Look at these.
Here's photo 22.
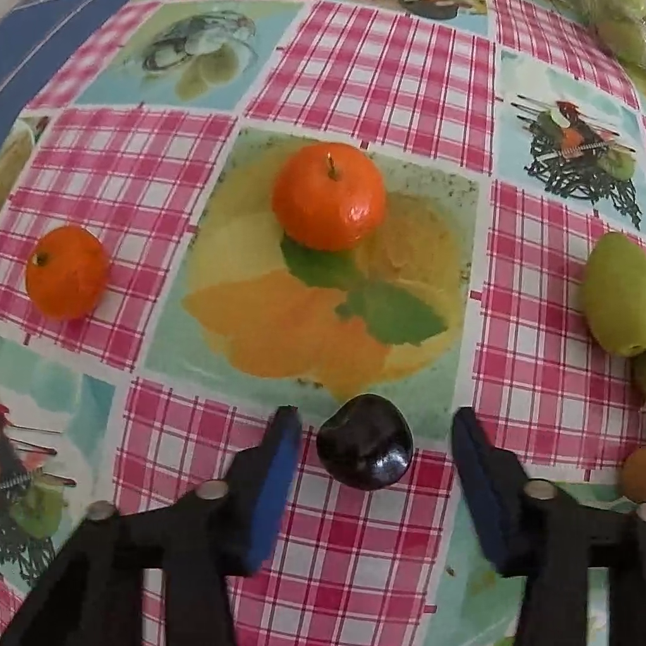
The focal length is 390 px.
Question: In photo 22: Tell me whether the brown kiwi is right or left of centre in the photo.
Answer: Right.

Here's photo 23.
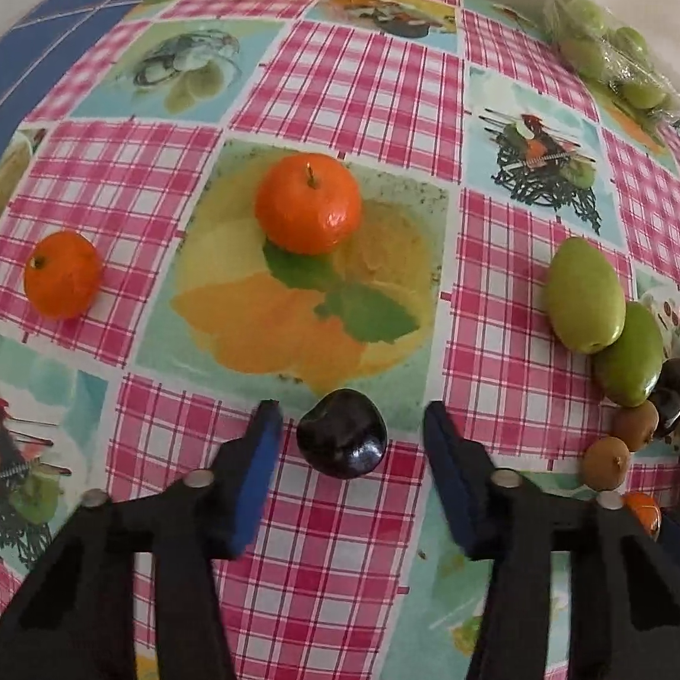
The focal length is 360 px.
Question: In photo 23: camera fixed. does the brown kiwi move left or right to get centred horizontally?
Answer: Left.

